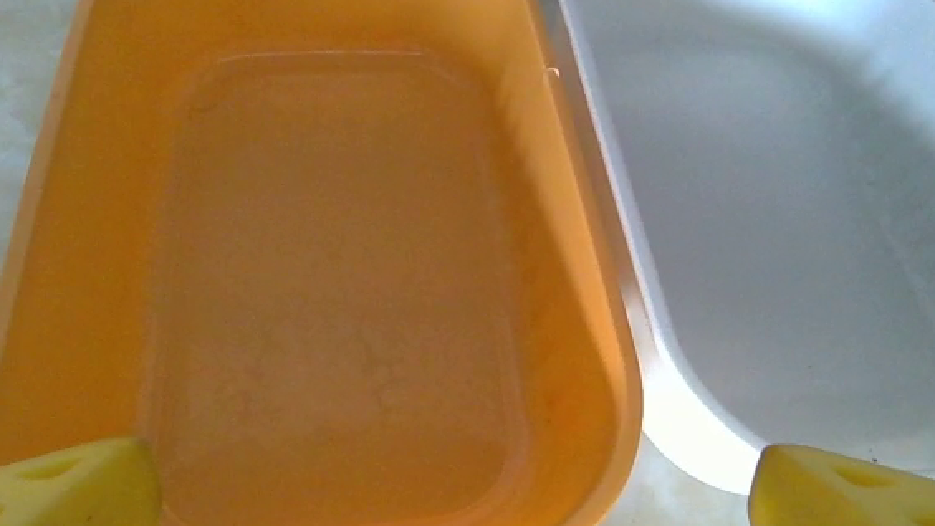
**Left or right: which way does the white tray at 785,88 travel to reach the orange plastic tray at 306,265 in this shot?**
left

**In screen terms, is the orange plastic tray at 306,265 up or down from the white tray at 785,88?**
down

